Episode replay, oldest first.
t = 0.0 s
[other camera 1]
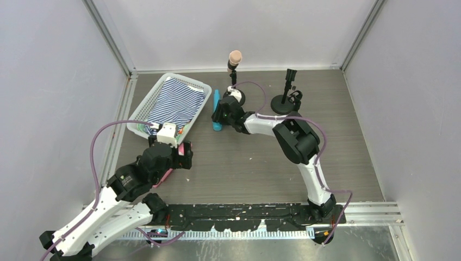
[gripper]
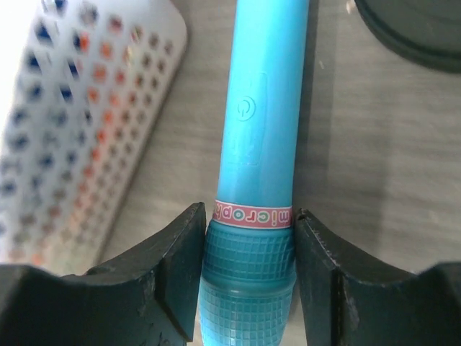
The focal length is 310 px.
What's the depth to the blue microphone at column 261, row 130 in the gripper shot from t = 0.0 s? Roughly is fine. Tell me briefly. It's roughly 0.12 m from the lens.
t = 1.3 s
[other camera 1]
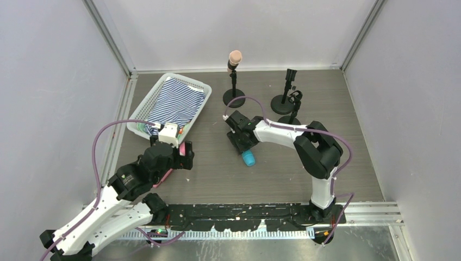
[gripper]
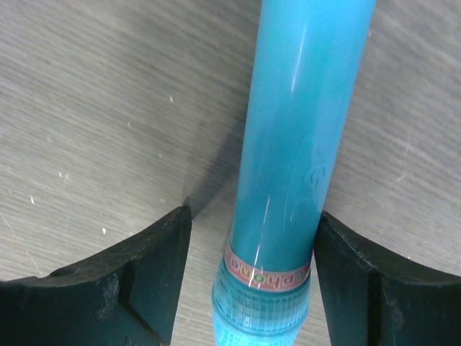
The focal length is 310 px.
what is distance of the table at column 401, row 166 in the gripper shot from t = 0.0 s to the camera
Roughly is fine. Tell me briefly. It's roughly 0.13 m from the lens.
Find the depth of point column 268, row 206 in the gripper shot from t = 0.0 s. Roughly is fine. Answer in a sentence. The camera is 0.12 m from point column 268, row 206 in the gripper shot from t = 0.0 s.
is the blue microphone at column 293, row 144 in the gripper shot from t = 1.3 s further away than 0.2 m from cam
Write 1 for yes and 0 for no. 0
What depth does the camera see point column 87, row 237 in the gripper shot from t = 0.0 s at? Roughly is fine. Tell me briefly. 0.19 m, roughly.
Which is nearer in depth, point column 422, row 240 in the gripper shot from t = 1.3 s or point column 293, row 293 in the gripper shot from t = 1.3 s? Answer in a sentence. The closer one is point column 293, row 293 in the gripper shot from t = 1.3 s.
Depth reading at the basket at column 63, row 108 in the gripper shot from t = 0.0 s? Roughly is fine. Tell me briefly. Roughly 0.12 m.
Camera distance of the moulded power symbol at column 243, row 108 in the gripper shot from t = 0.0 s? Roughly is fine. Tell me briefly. Close to 0.13 m.
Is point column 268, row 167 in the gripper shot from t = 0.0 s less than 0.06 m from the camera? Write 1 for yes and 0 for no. 0
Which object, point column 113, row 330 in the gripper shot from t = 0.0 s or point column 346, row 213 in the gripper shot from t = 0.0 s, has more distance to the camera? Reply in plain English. Farther: point column 346, row 213 in the gripper shot from t = 0.0 s
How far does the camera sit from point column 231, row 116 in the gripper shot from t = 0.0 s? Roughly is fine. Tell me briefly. Maybe 0.13 m.
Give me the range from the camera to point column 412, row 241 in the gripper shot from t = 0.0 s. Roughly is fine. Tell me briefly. 0.12 m, roughly.
